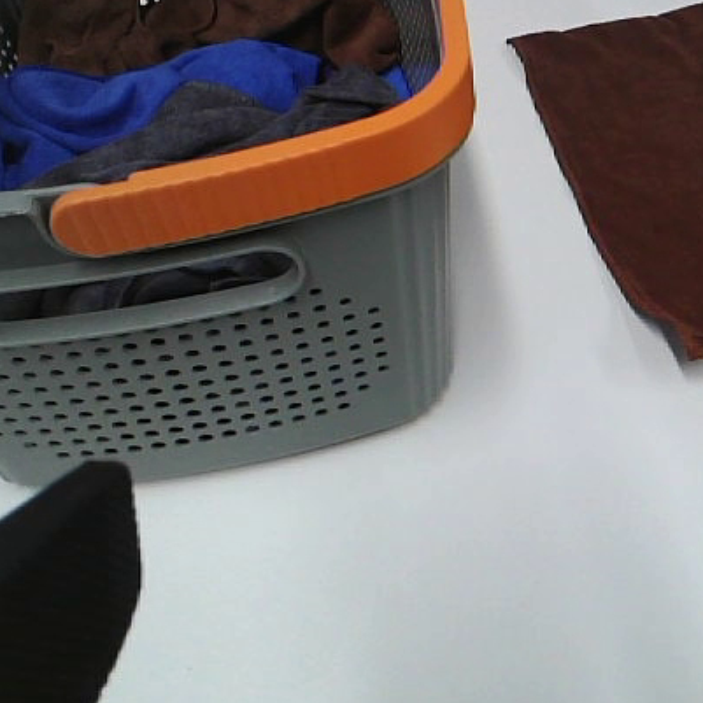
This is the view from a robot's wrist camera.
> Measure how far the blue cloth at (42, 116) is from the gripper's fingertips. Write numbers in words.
Forty-one centimetres
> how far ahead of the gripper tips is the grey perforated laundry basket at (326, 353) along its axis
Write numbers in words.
Twenty-three centimetres
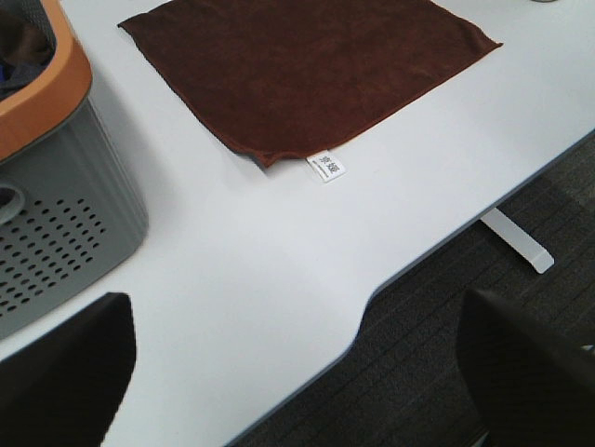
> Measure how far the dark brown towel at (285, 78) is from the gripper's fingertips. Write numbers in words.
Forty-four centimetres
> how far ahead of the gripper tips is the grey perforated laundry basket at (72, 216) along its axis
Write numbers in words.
Twenty centimetres
